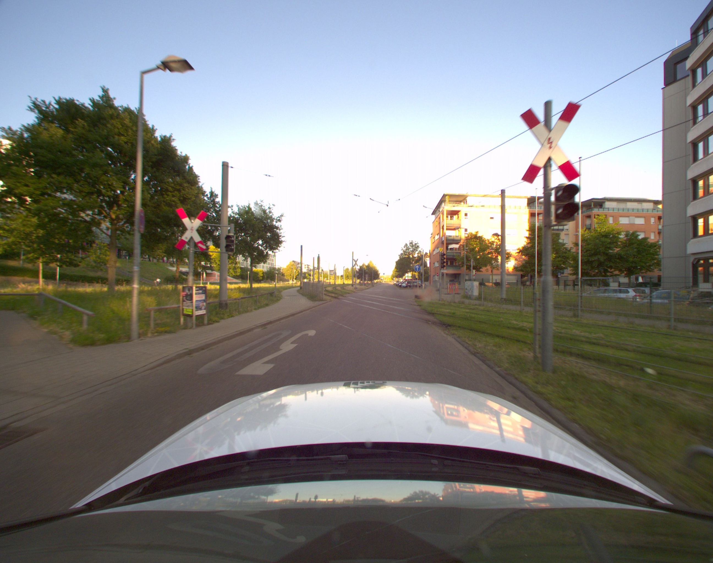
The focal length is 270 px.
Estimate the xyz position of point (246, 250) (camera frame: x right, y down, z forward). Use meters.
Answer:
(-11.86, -2.99, 27.53)

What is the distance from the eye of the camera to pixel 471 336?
6.82m

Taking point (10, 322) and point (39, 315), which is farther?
point (39, 315)

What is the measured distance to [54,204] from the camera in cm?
1213

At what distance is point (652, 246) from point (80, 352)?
215ft

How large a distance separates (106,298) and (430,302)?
17.0m

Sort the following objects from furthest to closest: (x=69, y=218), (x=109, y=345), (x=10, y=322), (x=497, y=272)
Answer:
1. (x=497, y=272)
2. (x=69, y=218)
3. (x=10, y=322)
4. (x=109, y=345)

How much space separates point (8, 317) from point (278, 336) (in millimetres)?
8216

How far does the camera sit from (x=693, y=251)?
22.3 metres

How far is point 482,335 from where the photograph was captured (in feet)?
23.0

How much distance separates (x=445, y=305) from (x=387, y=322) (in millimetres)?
7254

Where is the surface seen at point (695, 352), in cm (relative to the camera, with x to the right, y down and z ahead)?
(659, 142, 526)

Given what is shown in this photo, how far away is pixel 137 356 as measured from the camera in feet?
16.9

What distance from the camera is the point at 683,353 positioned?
5322 millimetres

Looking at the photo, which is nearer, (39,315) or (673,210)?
(39,315)

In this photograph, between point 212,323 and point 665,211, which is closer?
point 212,323

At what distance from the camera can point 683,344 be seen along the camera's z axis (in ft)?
20.1

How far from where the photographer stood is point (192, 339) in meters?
6.55

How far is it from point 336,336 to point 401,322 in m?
3.05

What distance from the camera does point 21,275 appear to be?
37.2m

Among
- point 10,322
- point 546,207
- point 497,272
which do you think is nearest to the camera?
point 546,207

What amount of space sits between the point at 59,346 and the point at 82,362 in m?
1.50

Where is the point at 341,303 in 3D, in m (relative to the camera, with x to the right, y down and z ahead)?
(-1.29, 1.54, 17.47)
